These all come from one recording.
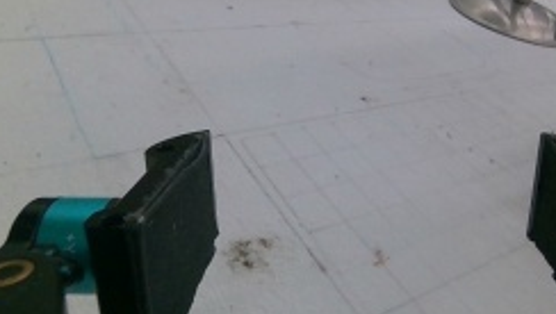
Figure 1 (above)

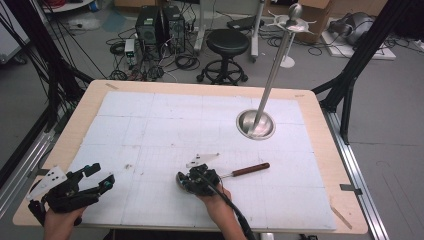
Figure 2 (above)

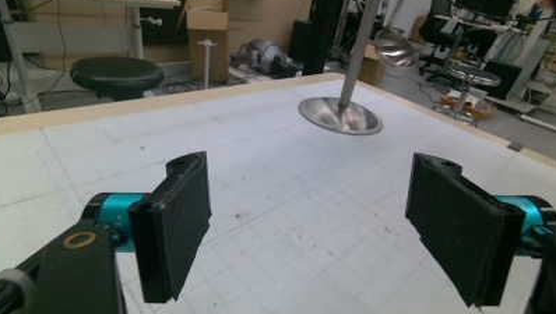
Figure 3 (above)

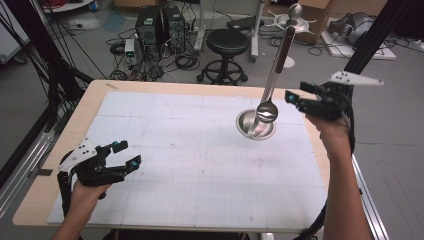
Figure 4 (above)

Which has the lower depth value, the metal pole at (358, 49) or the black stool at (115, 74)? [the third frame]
the metal pole
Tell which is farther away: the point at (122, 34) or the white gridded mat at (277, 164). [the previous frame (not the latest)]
the point at (122, 34)
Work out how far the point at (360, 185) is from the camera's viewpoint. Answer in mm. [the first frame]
250mm
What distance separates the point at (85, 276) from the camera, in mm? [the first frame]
78mm
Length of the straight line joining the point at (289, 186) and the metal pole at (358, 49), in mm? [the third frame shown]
267mm
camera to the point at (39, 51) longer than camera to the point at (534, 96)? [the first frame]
no
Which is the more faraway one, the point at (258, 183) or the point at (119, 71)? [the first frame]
the point at (119, 71)
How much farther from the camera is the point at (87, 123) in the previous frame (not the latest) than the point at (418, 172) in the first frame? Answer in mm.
114mm
